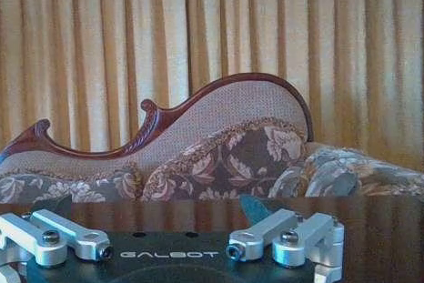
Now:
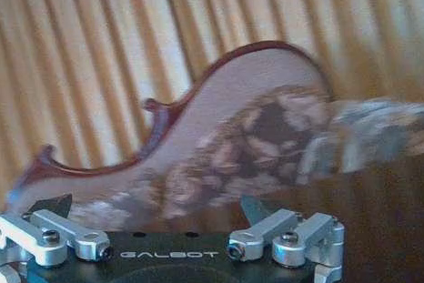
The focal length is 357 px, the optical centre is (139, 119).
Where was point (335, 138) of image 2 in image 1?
[301, 174]
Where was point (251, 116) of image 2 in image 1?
[235, 137]
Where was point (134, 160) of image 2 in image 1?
[120, 151]
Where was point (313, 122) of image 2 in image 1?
[287, 156]
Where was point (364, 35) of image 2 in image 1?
[354, 89]
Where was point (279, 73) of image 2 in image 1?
[269, 105]
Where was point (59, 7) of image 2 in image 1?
out of view
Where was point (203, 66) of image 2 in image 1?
[203, 82]
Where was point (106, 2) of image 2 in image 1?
[129, 0]
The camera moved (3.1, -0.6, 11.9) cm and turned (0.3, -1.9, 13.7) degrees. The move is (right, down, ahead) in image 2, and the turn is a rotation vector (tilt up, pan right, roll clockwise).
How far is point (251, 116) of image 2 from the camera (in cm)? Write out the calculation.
Match in image 1: (235, 137)
Lens distortion: small
Corrected for the turn = (235, 137) rotated by (-0.3, 1.9, -13.7) degrees = (249, 114)
Shift in x = 249 - 251 = -2 px, too small to triangulate
Depth ≈ 140.1 cm
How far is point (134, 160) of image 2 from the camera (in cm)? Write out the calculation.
Match in image 1: (120, 151)
Lens distortion: small
Corrected for the turn = (120, 151) rotated by (-0.3, 1.9, -13.7) degrees = (140, 155)
Shift in x = 140 - 134 = 6 px, too small to triangulate
Depth ≈ 172.7 cm
